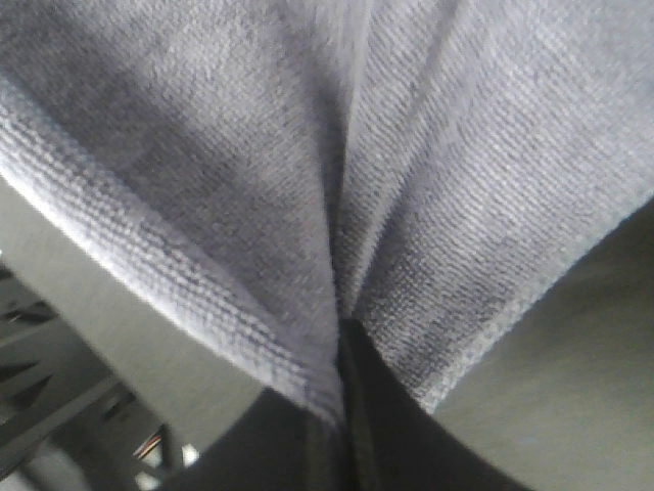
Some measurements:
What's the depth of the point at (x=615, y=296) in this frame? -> I'd say 14.4 cm.
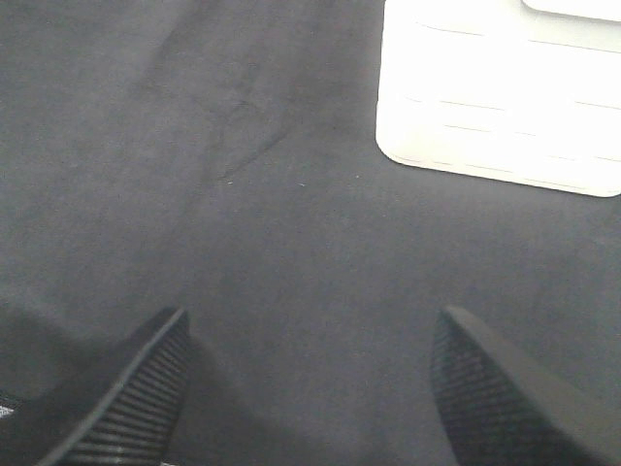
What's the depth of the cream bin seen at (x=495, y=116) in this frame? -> I'd say 34.7 cm.
